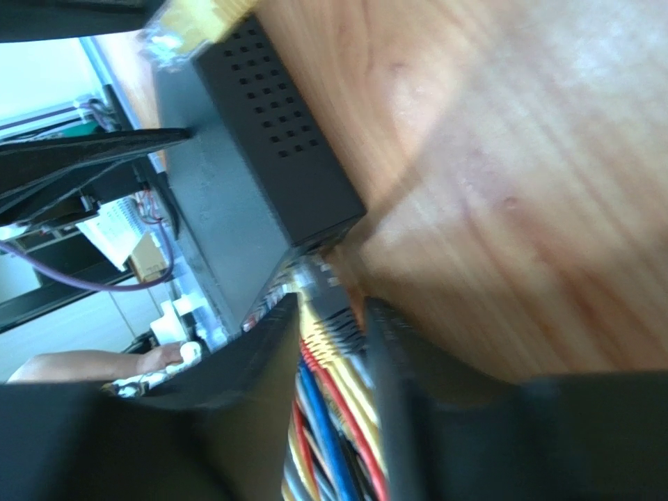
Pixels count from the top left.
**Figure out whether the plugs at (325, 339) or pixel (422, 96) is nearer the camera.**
pixel (422, 96)

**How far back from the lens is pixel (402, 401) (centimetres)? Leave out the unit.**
7.1

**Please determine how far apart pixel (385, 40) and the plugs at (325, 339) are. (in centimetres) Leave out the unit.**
10.1

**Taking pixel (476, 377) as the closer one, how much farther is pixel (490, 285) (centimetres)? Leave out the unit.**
2.2

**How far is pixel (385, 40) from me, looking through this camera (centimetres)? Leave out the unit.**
9.2

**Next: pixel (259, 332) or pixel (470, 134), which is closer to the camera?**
pixel (470, 134)

